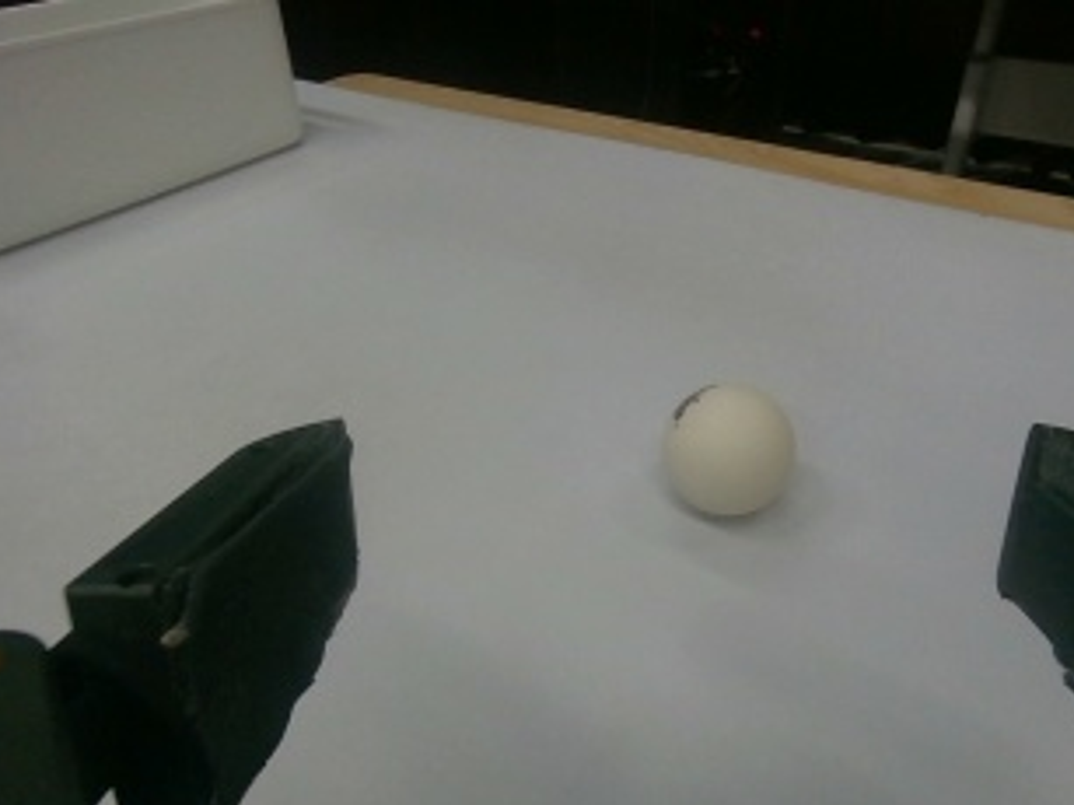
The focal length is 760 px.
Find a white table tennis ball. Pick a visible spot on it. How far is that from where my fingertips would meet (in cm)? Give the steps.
Where the fingertips would meet: pixel (660, 463), depth: about 11.2 cm
White table tennis ball: pixel (732, 442), depth: about 21.8 cm
Ahead = object depth - fingertip depth = 21.8 - 11.2 = 10.6 cm
Right of the fingertips: about 2.9 cm
Down from the fingertips: about 0.0 cm
Total distance = sqrt(ahead^2 + right^2 + down^2) = sqrt(10.6^2 + 2.9^2 + 0.0^2) = 11.0 cm
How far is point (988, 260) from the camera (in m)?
0.371
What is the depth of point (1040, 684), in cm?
19.4
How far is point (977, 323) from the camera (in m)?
0.327
